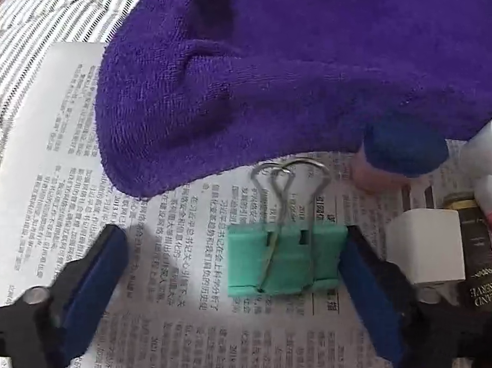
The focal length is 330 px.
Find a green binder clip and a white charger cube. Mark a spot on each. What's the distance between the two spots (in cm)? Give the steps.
Green binder clip: pixel (278, 257), depth ≈ 10.6 cm
White charger cube: pixel (426, 238), depth ≈ 9.9 cm
Gap in the image plane ≈ 5.4 cm
Depth gap = 10.6 - 9.9 = 0.7 cm
Distance = √(gap in the image plane² + depth gap²) = √(5.4² + 0.7²) = 5.4 cm
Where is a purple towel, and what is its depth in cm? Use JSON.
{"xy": [290, 26], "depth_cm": 18.0}
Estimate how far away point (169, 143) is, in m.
0.12
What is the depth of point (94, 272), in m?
0.08
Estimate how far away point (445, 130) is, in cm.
13.9
